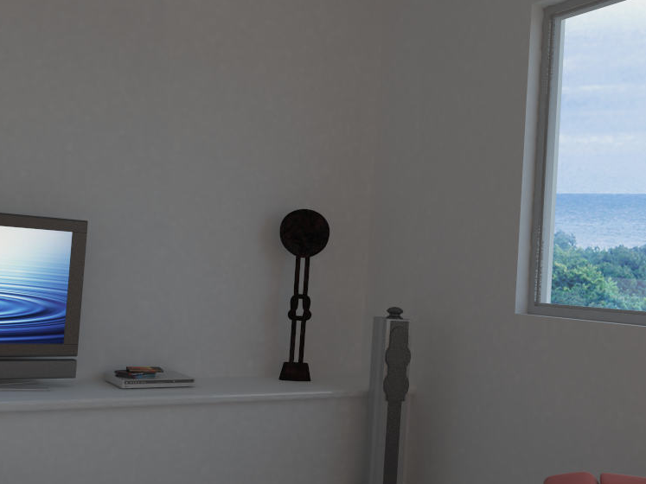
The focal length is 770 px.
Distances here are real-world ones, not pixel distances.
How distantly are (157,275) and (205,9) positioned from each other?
1.73 meters

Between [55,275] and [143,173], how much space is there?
860 millimetres

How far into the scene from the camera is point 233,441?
4393 millimetres

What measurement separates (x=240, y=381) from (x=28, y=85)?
2.14 m

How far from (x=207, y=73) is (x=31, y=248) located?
5.22 ft

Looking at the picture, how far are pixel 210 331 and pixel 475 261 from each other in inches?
68.7

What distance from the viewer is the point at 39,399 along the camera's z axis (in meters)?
3.84

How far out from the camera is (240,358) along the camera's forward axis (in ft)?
16.7

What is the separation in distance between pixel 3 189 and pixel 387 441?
262 cm

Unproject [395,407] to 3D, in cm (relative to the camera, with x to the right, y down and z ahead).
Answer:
(44, 100, 459)

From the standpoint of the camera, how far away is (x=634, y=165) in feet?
12.7

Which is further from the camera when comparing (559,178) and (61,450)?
(559,178)

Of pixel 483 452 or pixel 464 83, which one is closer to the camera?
pixel 483 452

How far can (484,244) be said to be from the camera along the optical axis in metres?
4.59

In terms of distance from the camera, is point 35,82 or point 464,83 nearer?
point 35,82

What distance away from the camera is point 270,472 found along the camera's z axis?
452 cm

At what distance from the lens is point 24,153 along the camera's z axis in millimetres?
4390

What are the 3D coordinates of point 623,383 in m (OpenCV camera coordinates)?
(1.47, 0.69, 3.68)

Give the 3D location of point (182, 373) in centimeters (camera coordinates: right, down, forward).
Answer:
(-85, 80, 468)

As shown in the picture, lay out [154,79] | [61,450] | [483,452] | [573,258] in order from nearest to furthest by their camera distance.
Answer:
[61,450] → [573,258] → [483,452] → [154,79]

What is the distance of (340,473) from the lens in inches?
188

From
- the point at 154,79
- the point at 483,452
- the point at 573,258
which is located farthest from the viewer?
the point at 154,79

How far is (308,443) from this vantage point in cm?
465
